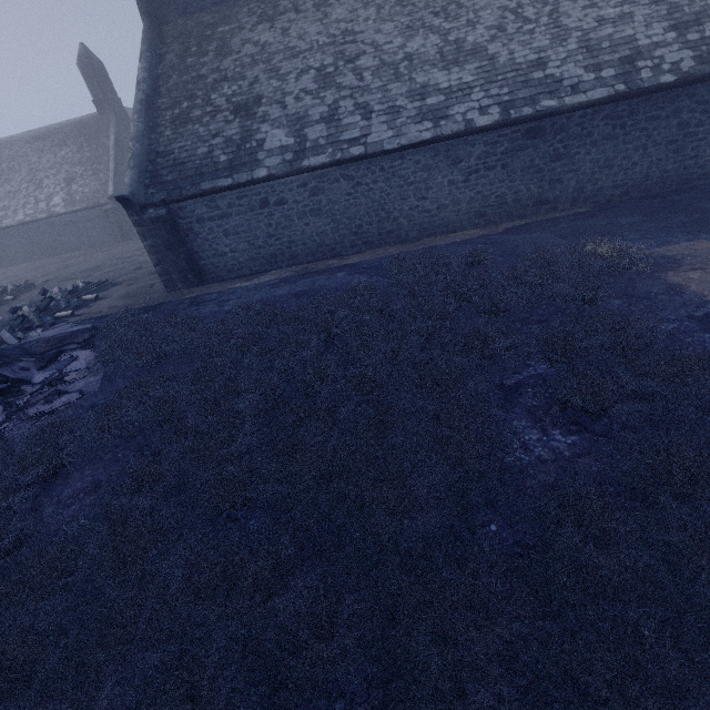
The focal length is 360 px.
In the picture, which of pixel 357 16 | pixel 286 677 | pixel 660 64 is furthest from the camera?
pixel 357 16

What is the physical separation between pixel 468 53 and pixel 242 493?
44.5 feet

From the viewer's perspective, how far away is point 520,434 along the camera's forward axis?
425cm

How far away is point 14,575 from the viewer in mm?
3654

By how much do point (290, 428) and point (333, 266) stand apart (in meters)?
7.74

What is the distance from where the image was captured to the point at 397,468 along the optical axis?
147 inches

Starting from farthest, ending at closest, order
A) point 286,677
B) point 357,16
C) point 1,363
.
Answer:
point 357,16
point 1,363
point 286,677

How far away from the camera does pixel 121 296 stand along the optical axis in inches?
535

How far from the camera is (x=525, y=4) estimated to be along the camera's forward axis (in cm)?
1094

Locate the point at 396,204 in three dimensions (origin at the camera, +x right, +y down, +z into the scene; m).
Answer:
(1.34, -4.83, 11.41)

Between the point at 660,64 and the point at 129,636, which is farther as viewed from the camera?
the point at 660,64

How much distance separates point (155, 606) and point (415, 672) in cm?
212

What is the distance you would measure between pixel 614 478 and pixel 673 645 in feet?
4.26

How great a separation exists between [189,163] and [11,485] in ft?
34.2

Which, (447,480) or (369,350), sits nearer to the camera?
(447,480)

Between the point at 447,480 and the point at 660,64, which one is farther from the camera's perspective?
the point at 660,64

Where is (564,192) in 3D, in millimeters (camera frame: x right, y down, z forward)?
(6567, -5104, 11148)

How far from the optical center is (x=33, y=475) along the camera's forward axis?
498cm

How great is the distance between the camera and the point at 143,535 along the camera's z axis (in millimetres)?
3436

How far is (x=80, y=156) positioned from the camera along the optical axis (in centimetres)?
2803

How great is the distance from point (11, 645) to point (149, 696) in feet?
5.53

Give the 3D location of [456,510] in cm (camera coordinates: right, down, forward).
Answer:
(92, 142, 322)

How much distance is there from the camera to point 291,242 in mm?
12094
